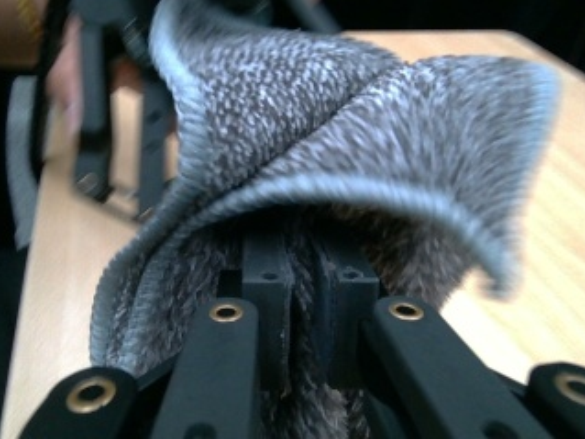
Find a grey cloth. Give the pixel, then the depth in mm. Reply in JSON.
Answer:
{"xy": [349, 116], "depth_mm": 86}

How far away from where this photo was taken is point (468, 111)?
0.09 meters

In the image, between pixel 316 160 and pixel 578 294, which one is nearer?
pixel 316 160

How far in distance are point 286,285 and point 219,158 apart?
1.15 inches

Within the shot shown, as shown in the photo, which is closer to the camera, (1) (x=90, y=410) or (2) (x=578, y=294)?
(1) (x=90, y=410)

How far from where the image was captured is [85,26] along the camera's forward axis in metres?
0.13

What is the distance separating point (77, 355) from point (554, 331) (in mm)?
263

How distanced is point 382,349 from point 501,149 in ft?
0.18

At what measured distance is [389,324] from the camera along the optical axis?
0.220 ft

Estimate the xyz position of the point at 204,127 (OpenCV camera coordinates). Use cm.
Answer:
(-1.8, -1.9, 8.1)

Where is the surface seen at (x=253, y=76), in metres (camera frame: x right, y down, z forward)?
(-0.008, -0.031, 0.086)

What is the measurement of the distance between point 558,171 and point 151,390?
1.303ft

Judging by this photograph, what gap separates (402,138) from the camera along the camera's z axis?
0.285 ft

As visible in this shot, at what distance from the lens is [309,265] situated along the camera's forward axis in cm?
9.3

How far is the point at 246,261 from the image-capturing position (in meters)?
0.08

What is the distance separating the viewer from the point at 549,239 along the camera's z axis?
298 millimetres

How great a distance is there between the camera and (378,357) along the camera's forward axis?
0.07 meters
